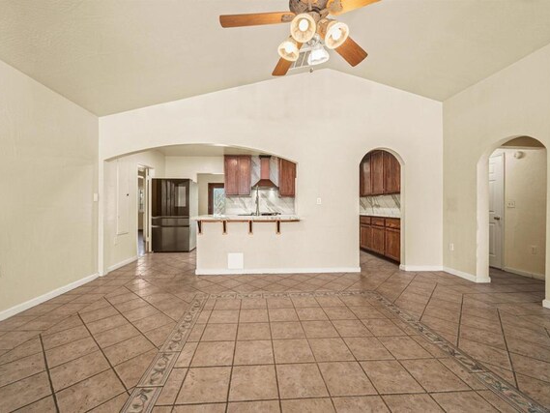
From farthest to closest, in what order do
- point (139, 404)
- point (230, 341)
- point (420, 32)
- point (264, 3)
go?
point (420, 32)
point (264, 3)
point (230, 341)
point (139, 404)

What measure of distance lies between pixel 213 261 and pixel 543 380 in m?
3.89

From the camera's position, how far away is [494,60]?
10.8ft

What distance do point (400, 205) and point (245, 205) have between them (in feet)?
12.4

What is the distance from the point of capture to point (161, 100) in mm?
3972

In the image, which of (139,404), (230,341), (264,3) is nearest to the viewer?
(139,404)

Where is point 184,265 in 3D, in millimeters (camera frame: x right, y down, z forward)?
(-1885, 1222, 4850)

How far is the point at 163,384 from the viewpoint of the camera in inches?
62.2

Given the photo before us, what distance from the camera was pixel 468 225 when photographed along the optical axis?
158 inches

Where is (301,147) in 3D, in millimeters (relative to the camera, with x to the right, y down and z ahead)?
(471, -1077, 4363)

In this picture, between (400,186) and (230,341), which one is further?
(400,186)

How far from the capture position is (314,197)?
14.3 ft

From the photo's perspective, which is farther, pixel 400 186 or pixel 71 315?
pixel 400 186

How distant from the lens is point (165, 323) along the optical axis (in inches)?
95.3

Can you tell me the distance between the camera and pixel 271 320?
2.51 m

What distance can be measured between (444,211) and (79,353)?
551 cm

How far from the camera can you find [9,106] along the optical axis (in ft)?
8.32

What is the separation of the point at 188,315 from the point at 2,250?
2118 millimetres

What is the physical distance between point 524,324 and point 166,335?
3547mm

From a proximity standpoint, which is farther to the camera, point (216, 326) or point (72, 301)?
point (72, 301)

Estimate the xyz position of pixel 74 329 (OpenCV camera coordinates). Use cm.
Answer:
(-198, 121, 229)

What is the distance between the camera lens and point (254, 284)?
12.0ft

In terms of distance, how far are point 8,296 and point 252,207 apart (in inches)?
187
